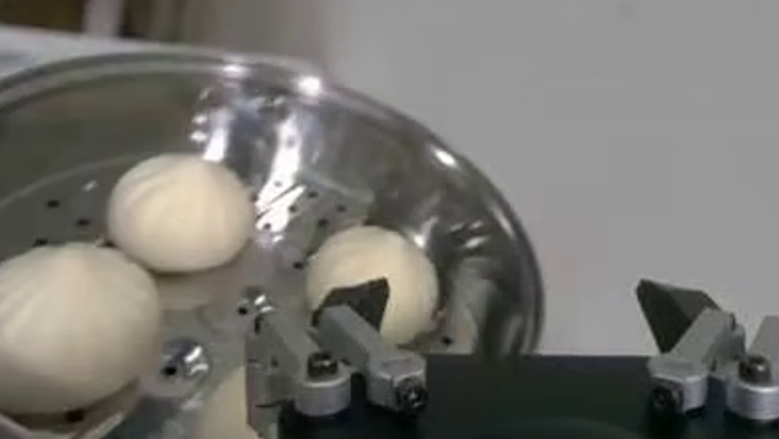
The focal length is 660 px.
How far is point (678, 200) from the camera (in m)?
0.489
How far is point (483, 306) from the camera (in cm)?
39.2
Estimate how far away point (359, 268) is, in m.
0.367
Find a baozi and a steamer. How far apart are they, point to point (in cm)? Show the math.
Baozi: at (184, 210), depth ≈ 36.9 cm
Steamer: at (441, 168), depth ≈ 44.7 cm
Offset in the image plane ≈ 14.0 cm
Depth offset = 44.7 − 36.9 = 7.8 cm
Straight-line distance = √(offset in the image plane² + depth offset²) = √(14.0² + 7.8²) = 16.0 cm
